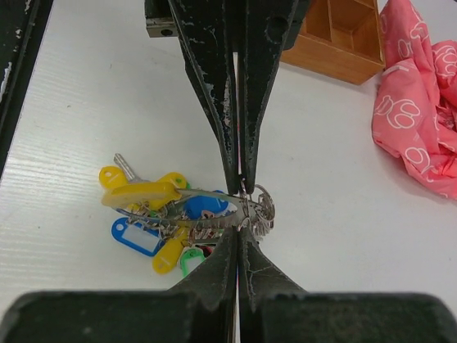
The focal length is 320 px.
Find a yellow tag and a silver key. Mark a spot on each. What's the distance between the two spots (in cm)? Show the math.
Yellow tag: at (165, 261), depth ≈ 27.8 cm
Silver key: at (119, 160), depth ≈ 28.7 cm
Difference in the image plane ≈ 9.9 cm
Depth difference = 28.7 - 27.8 = 0.9 cm
Straight-line distance = √(difference in the image plane² + depth difference²) = √(9.9² + 0.9²) = 9.9 cm
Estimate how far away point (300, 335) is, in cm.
3.1
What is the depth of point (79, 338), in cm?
3.1
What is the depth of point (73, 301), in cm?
3.4
